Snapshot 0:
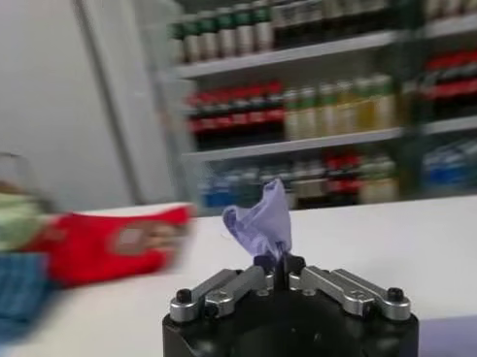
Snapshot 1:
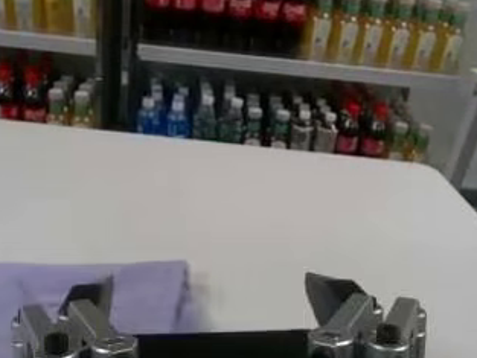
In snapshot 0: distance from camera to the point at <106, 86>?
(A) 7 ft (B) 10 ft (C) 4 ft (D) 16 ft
(A)
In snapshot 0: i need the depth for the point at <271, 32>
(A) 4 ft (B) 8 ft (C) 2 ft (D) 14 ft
(A)
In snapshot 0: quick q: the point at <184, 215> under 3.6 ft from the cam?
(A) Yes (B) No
(A)
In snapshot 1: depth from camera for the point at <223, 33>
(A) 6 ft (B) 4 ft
(B)
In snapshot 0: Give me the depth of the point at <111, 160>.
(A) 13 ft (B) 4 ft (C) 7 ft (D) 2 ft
(C)
